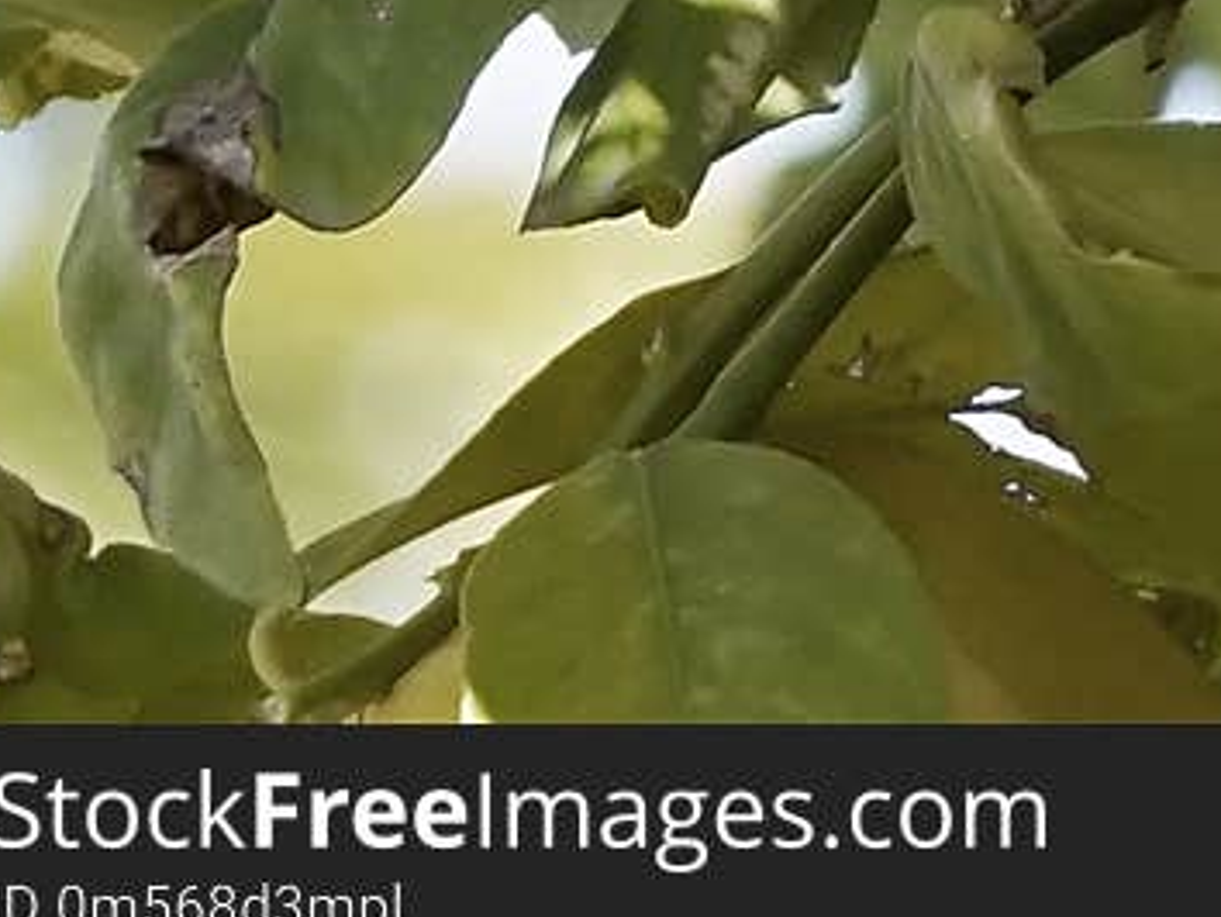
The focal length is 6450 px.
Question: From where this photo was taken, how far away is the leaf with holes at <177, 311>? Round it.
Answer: 39 centimeters

